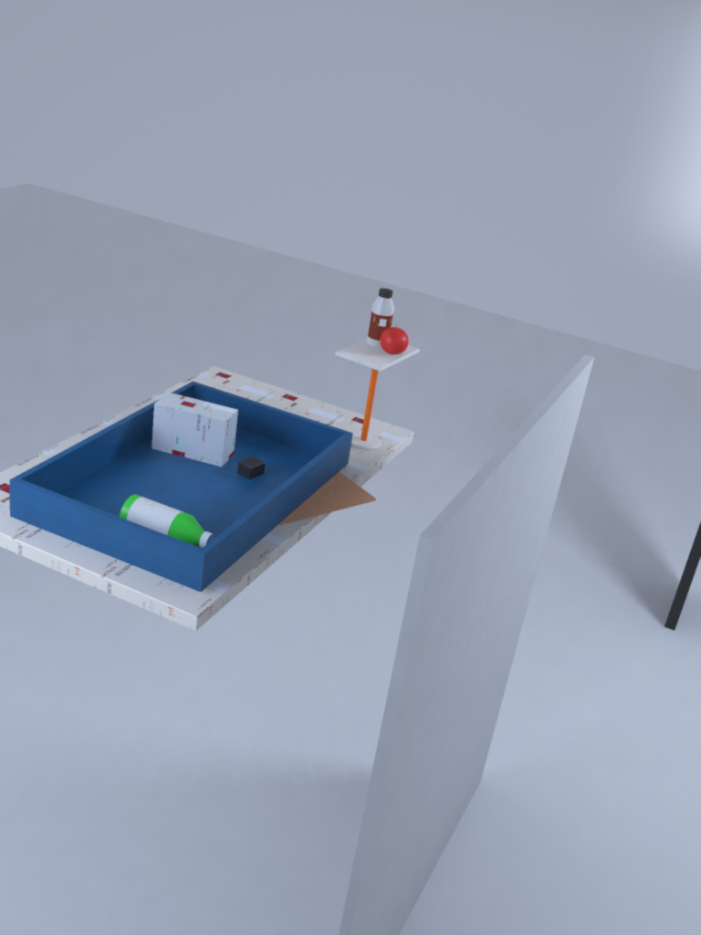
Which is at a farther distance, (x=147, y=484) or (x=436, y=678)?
(x=147, y=484)

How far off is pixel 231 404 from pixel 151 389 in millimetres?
2492

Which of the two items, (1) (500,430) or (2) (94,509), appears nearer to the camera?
(2) (94,509)

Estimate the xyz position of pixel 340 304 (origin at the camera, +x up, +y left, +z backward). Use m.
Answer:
(0.985, 0.058, -6.167)

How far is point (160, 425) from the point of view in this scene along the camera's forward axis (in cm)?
210.6

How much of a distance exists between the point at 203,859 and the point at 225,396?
3.509 feet

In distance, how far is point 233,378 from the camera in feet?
8.329

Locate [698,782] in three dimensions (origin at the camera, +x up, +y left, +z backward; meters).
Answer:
(-0.874, -0.968, -2.837)

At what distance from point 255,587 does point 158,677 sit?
0.561 meters

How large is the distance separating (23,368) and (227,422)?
9.517ft

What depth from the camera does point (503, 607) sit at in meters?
2.125

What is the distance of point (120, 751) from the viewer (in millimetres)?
2626

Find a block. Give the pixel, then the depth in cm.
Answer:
(251, 467), 206.3 cm

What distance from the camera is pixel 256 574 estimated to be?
5.948 ft

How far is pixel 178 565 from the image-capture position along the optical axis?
1.705 m

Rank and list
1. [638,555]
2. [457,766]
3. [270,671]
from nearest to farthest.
[457,766] < [270,671] < [638,555]

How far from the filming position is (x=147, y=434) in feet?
7.085

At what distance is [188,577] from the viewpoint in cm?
170.5
